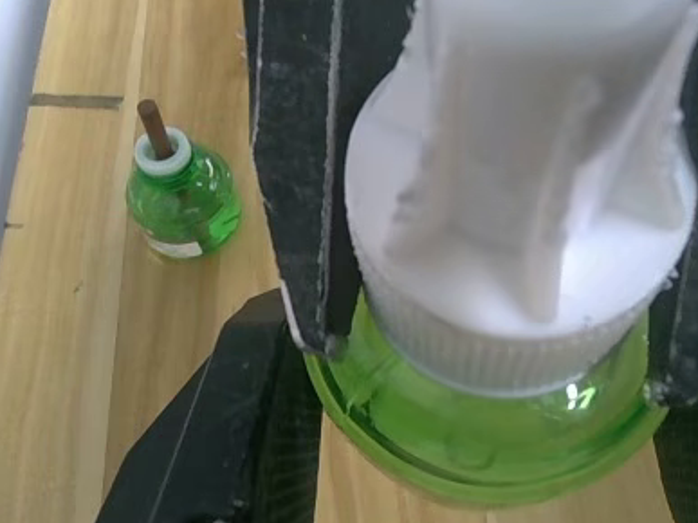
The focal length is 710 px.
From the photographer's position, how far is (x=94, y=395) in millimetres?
300

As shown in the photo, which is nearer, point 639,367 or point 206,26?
point 639,367

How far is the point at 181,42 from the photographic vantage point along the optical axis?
1.279ft

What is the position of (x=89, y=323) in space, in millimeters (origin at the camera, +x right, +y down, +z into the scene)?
(-110, 26, 316)

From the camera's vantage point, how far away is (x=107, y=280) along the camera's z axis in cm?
32.4

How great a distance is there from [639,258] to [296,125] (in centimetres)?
3.2

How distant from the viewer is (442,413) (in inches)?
2.84

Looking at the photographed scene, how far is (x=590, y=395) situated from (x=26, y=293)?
305mm

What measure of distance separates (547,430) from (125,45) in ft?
1.230

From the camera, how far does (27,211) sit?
1.136 feet

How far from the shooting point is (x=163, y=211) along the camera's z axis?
0.300 meters

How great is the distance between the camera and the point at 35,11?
402mm

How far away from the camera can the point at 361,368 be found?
2.83 inches

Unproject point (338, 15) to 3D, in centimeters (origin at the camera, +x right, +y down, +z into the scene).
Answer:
(-0.1, -2.2, 6.3)

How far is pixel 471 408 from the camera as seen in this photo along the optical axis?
0.071 metres

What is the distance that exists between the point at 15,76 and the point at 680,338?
378 mm

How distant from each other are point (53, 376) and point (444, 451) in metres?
0.268

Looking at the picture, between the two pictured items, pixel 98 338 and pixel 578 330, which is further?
pixel 98 338

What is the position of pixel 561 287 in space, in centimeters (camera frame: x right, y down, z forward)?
(1.7, 0.2, 5.4)
